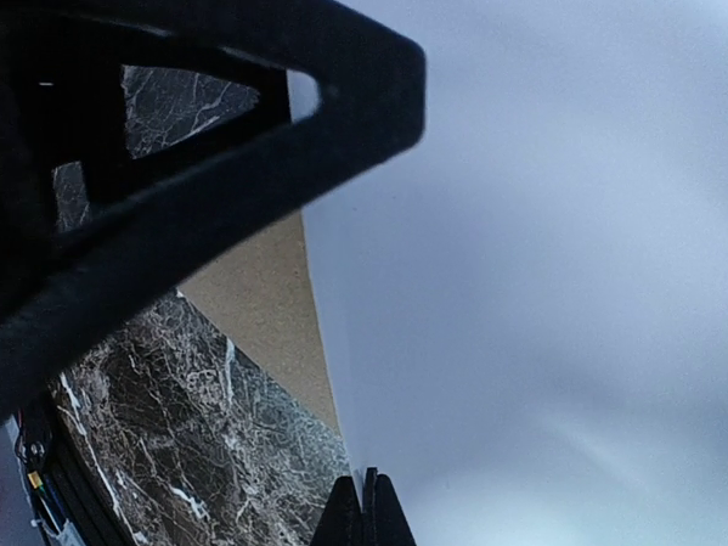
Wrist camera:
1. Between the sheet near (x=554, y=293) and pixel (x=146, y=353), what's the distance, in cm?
About 20.8 cm
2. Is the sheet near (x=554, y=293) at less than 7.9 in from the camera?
Yes
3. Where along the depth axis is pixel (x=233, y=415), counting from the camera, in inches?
About 7.2 in
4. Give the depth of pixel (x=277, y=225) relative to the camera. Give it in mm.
About 177 mm
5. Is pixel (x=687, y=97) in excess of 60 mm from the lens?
Yes
